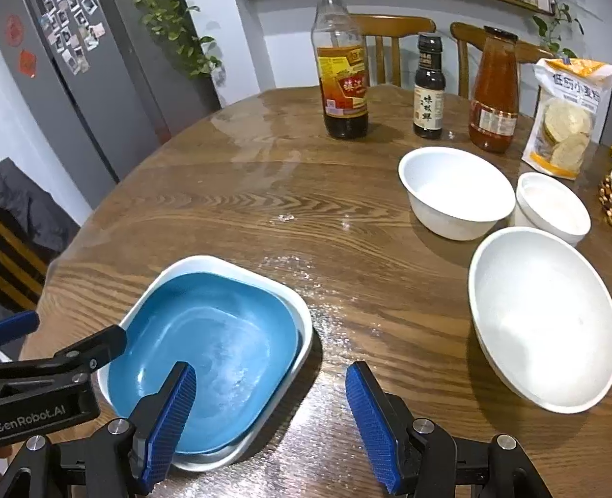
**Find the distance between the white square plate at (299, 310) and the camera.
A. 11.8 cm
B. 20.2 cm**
B.

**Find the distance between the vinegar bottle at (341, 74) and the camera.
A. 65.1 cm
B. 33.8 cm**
B.

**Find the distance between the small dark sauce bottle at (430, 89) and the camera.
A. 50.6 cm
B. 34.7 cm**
B.

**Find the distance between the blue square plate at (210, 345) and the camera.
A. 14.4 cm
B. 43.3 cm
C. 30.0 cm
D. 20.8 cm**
D.

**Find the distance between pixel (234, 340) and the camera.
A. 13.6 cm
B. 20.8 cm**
B.

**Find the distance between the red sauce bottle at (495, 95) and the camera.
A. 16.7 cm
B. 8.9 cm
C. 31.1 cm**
C.

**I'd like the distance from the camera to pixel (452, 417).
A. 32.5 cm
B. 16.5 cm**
B.

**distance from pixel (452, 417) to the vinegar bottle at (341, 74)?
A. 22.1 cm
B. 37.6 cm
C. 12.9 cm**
B.

